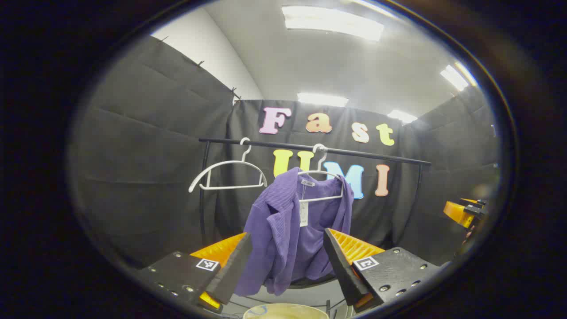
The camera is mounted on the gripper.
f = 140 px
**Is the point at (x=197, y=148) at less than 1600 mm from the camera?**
Yes

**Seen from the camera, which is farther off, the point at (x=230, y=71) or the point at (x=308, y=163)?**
The point at (x=230, y=71)

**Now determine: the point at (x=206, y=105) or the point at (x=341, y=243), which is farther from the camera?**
The point at (x=206, y=105)

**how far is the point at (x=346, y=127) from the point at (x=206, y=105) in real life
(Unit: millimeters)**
1252 mm

